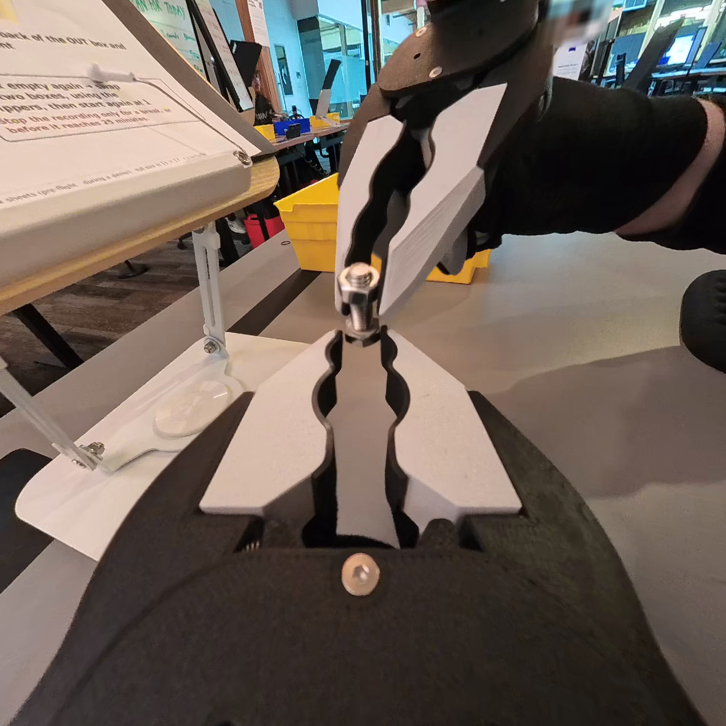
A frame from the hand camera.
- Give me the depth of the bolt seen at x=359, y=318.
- 126 mm
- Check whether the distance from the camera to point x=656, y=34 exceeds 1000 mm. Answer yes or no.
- Yes
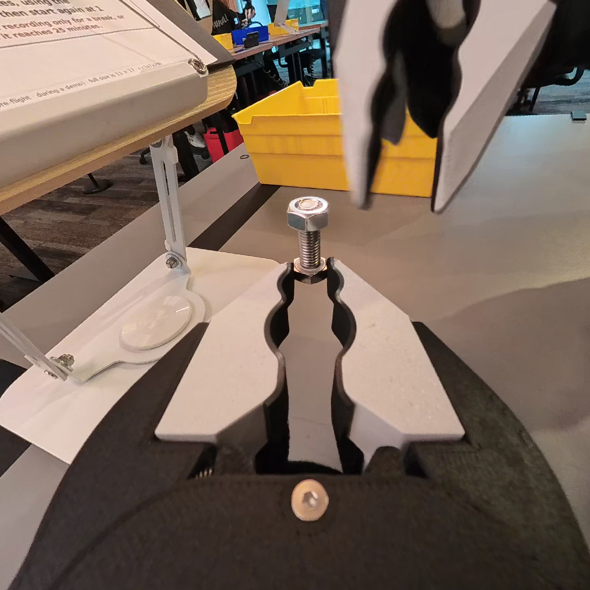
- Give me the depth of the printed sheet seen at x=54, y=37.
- 172 mm
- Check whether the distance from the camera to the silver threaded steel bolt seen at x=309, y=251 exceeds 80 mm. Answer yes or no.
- Yes
